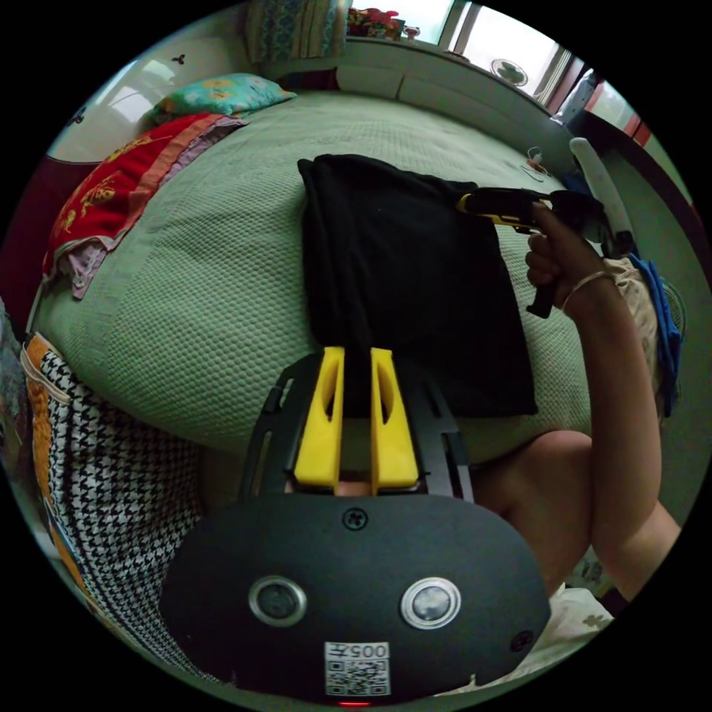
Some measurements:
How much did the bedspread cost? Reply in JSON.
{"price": null, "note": "can't tell from the photo"}
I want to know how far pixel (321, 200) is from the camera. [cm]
About 22.3 cm from the camera.
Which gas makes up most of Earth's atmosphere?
Nitrogen
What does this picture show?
A hand-held gripper with yellow fingers points at a folded black garment on a bed with a pale green cover, while a person's hand holds another gripper on the right.
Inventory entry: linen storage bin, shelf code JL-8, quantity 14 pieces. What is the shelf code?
JL-8
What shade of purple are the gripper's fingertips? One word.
Yellow
